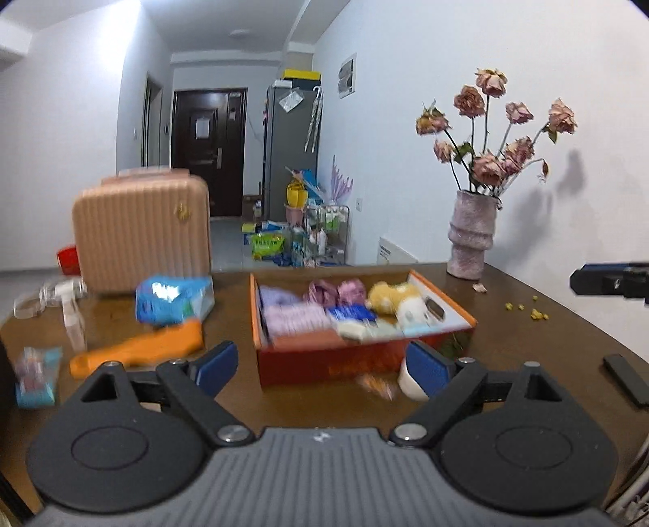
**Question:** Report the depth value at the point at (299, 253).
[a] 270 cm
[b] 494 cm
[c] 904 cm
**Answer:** [a] 270 cm

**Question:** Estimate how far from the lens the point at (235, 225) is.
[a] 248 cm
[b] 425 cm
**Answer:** [b] 425 cm

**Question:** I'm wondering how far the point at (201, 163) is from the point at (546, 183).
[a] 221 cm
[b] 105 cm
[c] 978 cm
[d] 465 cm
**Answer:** [d] 465 cm

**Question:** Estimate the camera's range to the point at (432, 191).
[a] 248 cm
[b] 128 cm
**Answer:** [b] 128 cm

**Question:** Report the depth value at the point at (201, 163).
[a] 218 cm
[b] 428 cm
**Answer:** [b] 428 cm

